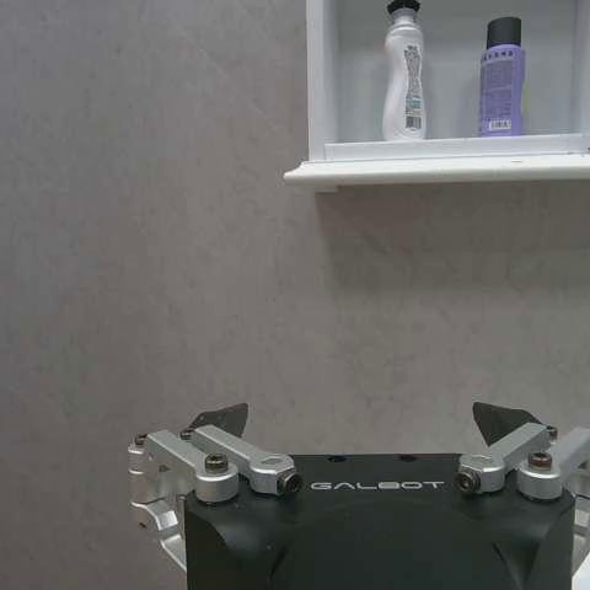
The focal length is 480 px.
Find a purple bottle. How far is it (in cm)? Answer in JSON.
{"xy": [502, 60], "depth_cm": 46.8}
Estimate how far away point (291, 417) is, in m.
0.649
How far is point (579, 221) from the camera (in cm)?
54.2
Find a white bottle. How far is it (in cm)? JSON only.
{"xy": [403, 113], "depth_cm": 49.3}
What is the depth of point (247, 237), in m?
0.623
